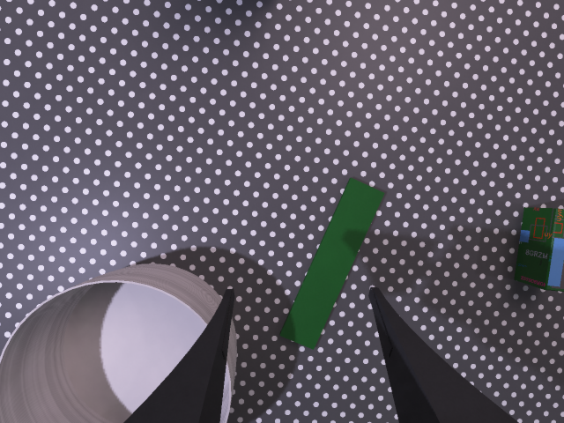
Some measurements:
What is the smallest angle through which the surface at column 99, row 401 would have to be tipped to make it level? 0°
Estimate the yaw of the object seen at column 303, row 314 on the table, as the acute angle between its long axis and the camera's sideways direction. 66°
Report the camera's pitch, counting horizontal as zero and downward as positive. 86°
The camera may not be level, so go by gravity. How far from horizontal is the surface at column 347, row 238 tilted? 0°
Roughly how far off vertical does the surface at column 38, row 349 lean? 3°
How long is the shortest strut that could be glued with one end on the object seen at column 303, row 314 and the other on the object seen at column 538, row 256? 12 cm
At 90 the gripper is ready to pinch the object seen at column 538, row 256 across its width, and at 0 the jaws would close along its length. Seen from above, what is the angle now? 83°
